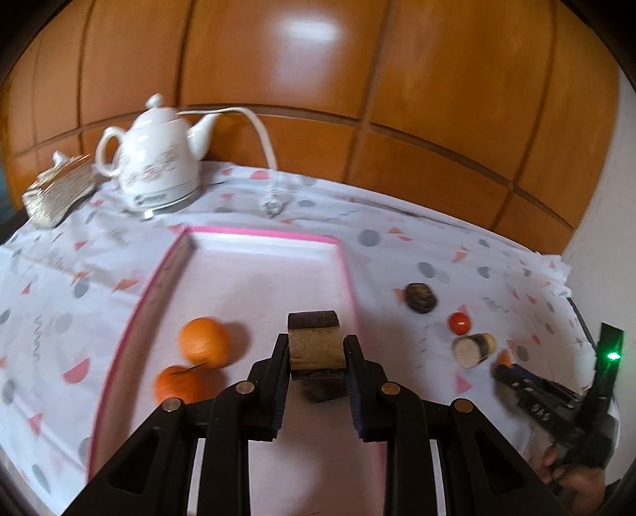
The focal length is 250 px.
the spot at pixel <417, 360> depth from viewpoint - 21.7 cm
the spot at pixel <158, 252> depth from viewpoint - 25.5 cm
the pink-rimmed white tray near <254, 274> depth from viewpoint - 25.8 cm
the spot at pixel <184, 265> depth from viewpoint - 24.7 cm
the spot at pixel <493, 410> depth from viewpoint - 17.9 cm
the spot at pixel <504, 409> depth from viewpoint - 17.9 cm
